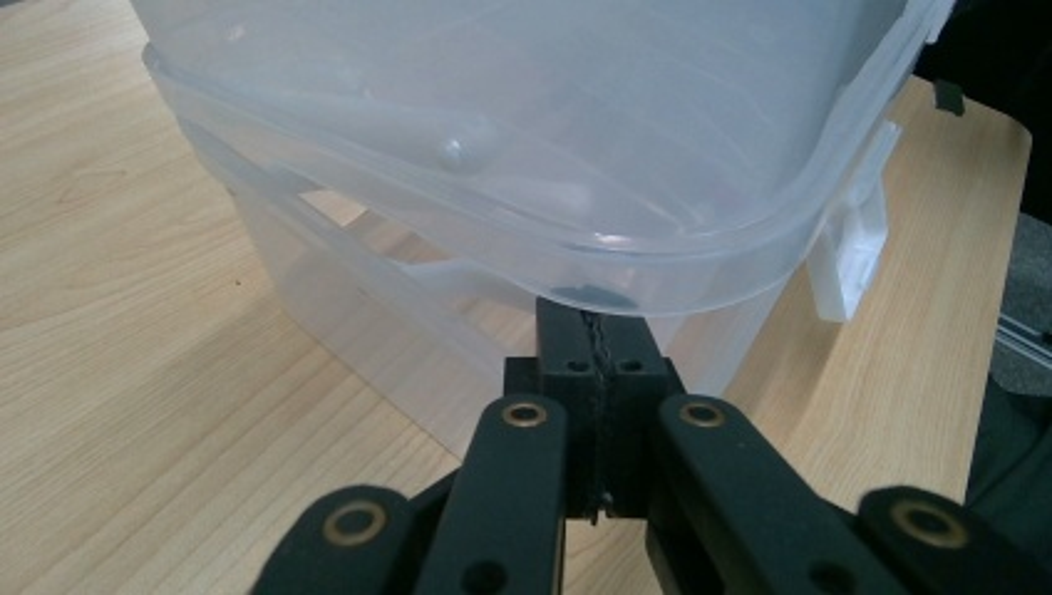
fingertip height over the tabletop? 4.5 inches
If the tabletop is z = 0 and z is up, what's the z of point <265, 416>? 0.0 inches
